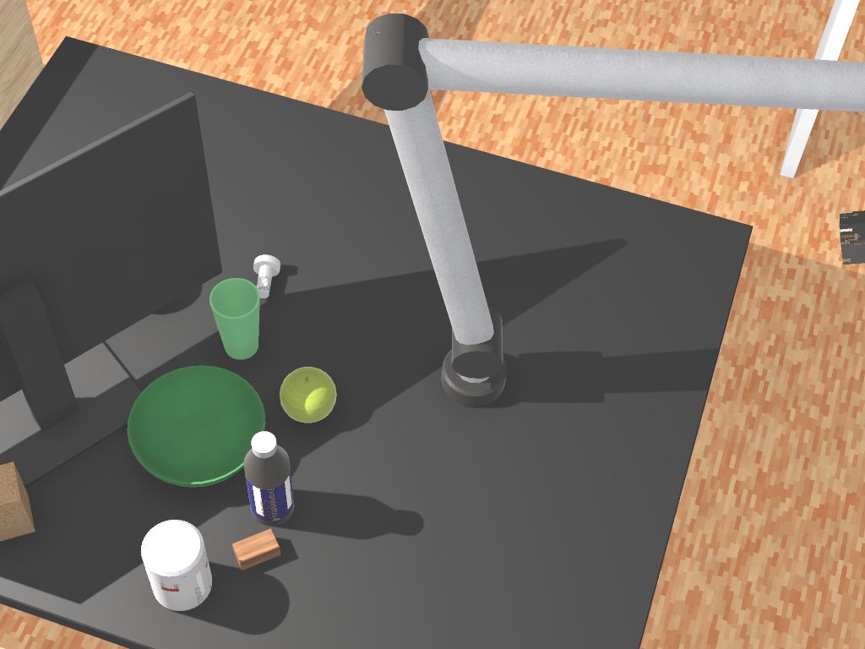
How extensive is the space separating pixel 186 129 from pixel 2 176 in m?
0.571

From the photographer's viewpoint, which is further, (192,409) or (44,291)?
(192,409)

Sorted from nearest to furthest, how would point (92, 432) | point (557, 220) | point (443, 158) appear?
point (443, 158)
point (92, 432)
point (557, 220)

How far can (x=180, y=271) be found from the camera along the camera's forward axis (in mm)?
1867

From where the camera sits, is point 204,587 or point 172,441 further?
point 172,441

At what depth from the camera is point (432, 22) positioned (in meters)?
3.639

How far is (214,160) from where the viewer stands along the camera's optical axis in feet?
7.069

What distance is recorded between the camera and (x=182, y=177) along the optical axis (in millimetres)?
1734

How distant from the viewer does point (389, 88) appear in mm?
1421

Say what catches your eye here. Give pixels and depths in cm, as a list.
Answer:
- block (256, 549): 176.3 cm
- bowl (195, 425): 188.7 cm

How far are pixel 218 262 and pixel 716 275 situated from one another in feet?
2.368

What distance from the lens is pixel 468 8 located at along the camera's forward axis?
3.673 m

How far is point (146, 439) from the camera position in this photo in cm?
185.5

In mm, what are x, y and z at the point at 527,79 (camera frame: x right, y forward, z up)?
(97, 1432, 248)

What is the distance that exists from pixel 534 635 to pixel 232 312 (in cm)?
59.9

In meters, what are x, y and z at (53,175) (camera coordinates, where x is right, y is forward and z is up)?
(-0.425, 1.582, 0.167)

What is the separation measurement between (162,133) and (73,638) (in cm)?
135.7

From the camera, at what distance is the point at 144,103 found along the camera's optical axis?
2.216 meters
